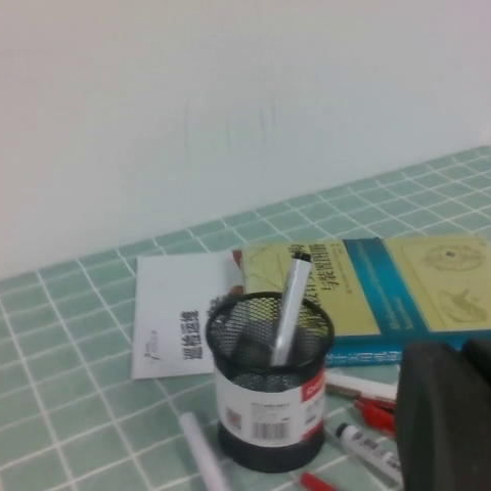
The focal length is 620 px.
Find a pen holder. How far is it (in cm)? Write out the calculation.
Position in the image: (270, 406)
Edges: (270, 292), (270, 472)
Apparent size = 472 - 292 = 180 px
Real size ≈ 12.8 cm
Distance from the camera = focal length × real size / apparent size = 620 × 12.8 / 180 = 44.1 cm
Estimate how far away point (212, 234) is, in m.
0.76
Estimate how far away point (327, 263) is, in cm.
63.8
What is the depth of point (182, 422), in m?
0.48
